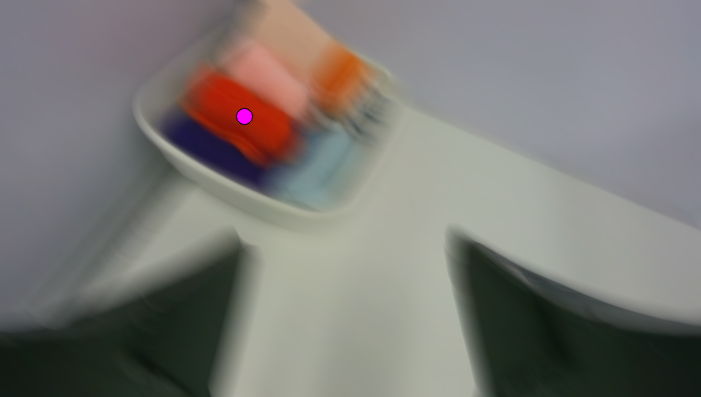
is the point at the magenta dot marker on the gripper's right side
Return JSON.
{"answer": false}
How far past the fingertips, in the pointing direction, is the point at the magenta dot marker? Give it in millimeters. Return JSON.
{"answer_mm": 276}
